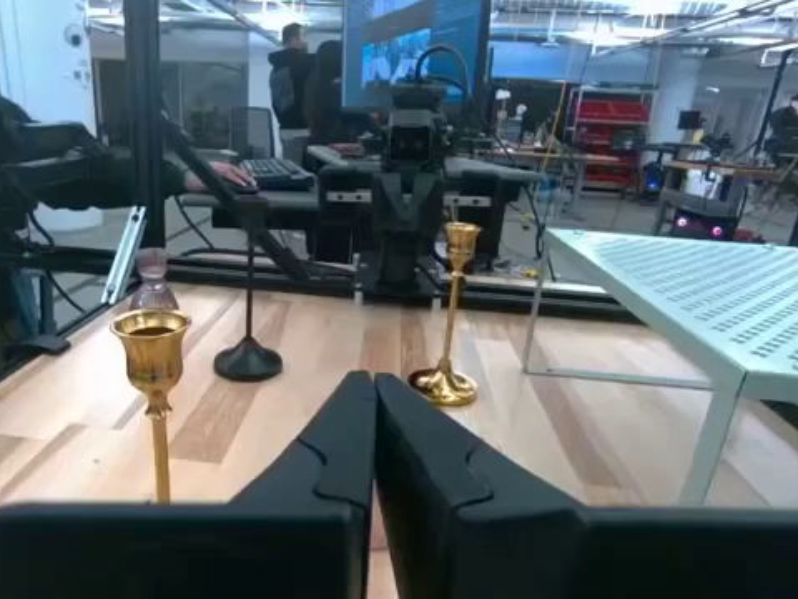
Question: Where along the depth axis is the black candlestick, counting from the camera? Report lengths in cm. A rough figure will do.
Answer: About 53 centimetres

Question: you're the gripper. is the gold holder at (148, 330) less than 7 centimetres from your fingertips?
Answer: No

Question: I need to line up with the black candlestick. How far sideways? Report lengths in cm. A rough figure will do.
Answer: Left: 8 centimetres

